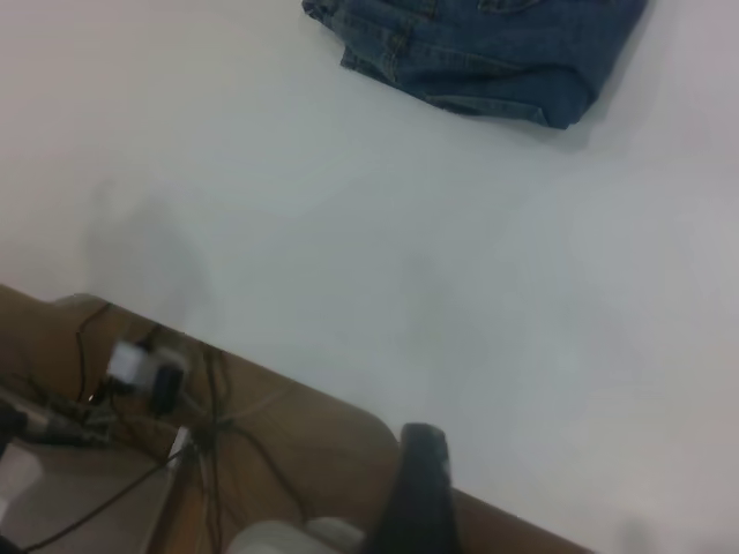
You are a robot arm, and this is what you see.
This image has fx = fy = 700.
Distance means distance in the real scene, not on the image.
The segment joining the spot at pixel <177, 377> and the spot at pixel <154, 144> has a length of 25 cm.
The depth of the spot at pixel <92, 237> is 71 cm.
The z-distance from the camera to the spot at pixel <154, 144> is 72 cm.
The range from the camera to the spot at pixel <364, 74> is 65 cm.
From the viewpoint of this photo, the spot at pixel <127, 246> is 70 cm away.
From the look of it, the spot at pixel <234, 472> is 59 cm from the camera.
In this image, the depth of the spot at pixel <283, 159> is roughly 66 cm.
